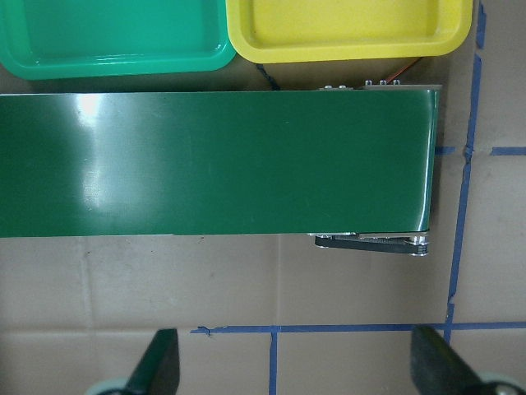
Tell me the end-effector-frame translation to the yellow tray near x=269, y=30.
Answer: 0.8 cm to the left, 22.0 cm up, 28.9 cm forward
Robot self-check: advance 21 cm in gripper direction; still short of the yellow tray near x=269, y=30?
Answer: Yes
